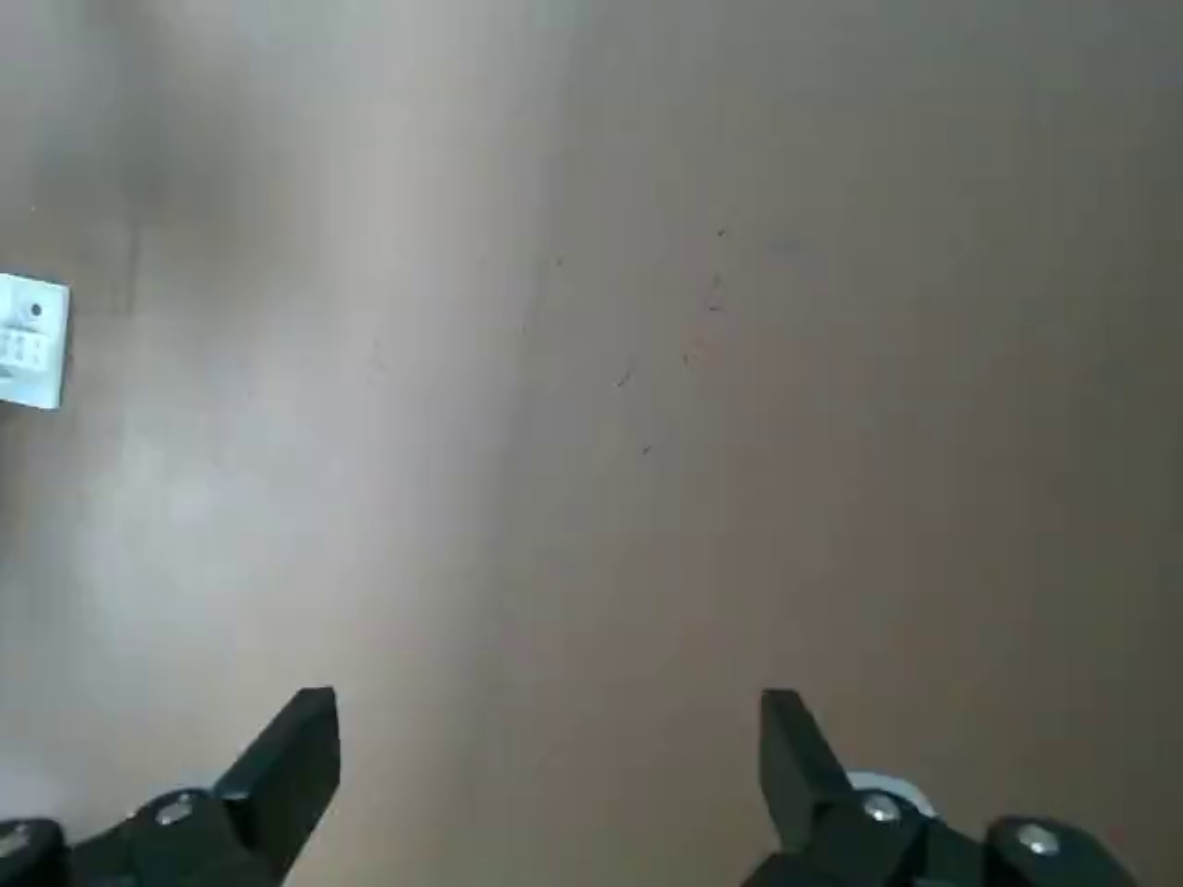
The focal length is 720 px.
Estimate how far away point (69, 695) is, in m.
0.606
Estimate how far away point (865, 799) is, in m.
0.098
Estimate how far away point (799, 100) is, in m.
0.517
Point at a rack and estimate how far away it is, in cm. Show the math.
Position in the image: (26, 342)
Endpoints: (26, 406), (36, 279)
Apparent size = √((36 - 26)² + (406 - 279)²) = 127 px
Physical size ≈ 10.2 cm
Depth = focal length × physical size / apparent size = 720 × 10.2 / 127 = 57.8 cm
